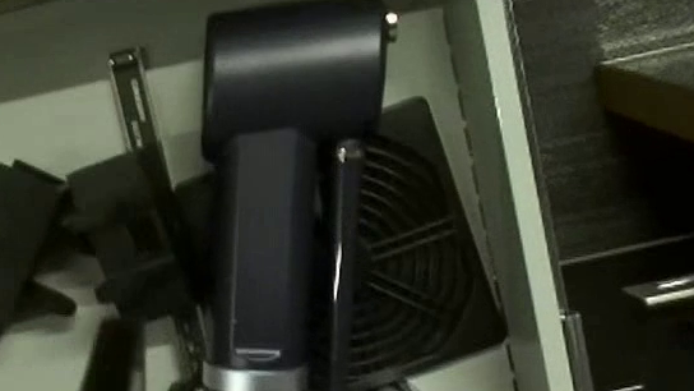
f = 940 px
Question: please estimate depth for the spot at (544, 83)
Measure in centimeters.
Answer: 126.3 cm.

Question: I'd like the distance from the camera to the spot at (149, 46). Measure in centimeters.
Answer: 43.2 cm.

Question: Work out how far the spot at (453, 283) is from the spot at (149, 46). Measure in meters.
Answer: 0.181 m.

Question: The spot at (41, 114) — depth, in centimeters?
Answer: 43.0 cm.

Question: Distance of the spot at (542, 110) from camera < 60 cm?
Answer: No.

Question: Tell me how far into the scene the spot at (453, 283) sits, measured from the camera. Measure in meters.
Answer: 0.450 m.

